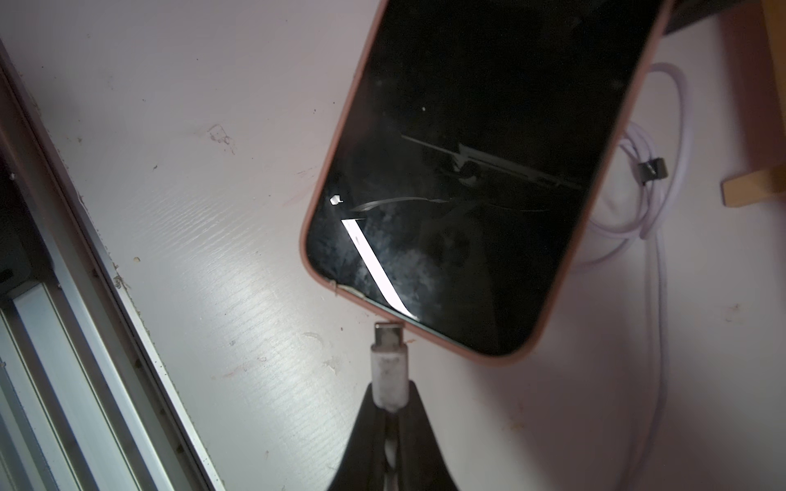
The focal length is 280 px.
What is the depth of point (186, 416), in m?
0.18
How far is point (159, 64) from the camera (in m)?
0.21
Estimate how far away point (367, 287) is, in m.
0.08
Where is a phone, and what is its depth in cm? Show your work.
Position in the image: (489, 103)
Opposite edges: (350, 91), (597, 190)
Apparent size = sqrt((597 - 350)**2 + (190 - 91)**2) = 266 px
Physical size ~ 7.5 cm
Distance from the camera = focal length * physical size / apparent size = 280 * 7.5 / 266 = 7.9 cm
